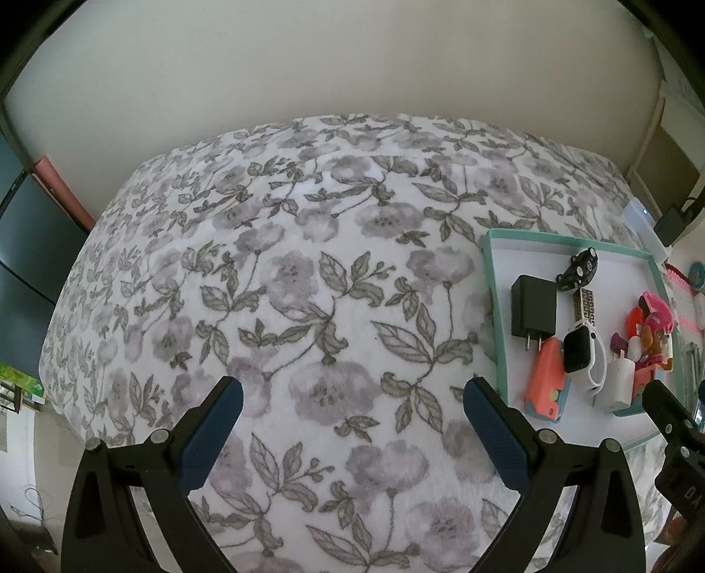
Relative to the camera, is the surface at (300,481) nearer than the surface at (349,145)? (Y/N)
Y
Which is at a greater distance from the camera, the surface at (407,496) or the surface at (426,164)? Answer in a sentence.
In this photo, of the surface at (407,496) and the surface at (426,164), the more distant one is the surface at (426,164).
Estimate the distance from the camera to the surface at (421,114). Answer in a sentence.
The surface at (421,114) lies at roughly 16.8 inches from the camera.
What's the distance between the surface at (519,147) and the surface at (407,496)? Answer in a sentence.
The estimated distance from the surface at (407,496) to the surface at (519,147) is 19.9 inches.
Based on this photo, what's the distance between the surface at (349,145) and the surface at (421,114)? Answer in a sentence.
Taking depth into account, the surface at (349,145) and the surface at (421,114) are 7.5 inches apart.
Camera-wise, the surface at (387,270) or the surface at (519,147), which is closer? Answer in a sentence.
Weighing the surface at (387,270) against the surface at (519,147) for camera distance, the nearer is the surface at (387,270).
what is distance between the surface at (426,164) and the surface at (300,481)
Answer in a sentence.
In the real scene, the surface at (426,164) and the surface at (300,481) are separated by 15.2 inches, point to point.
